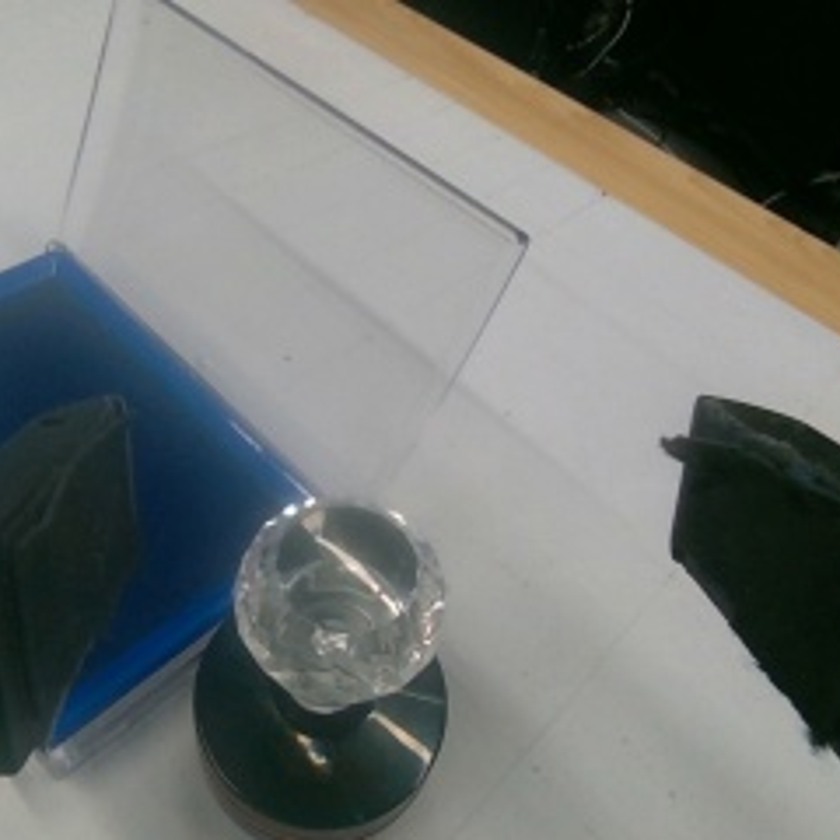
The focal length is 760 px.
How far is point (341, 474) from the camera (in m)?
0.22
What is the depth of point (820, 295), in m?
0.34
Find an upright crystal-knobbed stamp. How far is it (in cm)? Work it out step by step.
Position in the image: (334, 673)
Endpoints: (339, 502), (339, 712)
Span in the image = 712 − 502 = 210 px
Real span ≈ 3.3 cm
Distance = focal length × real span / span in the image = 760 × 3.3 / 210 = 11.9 cm
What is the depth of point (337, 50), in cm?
39.5
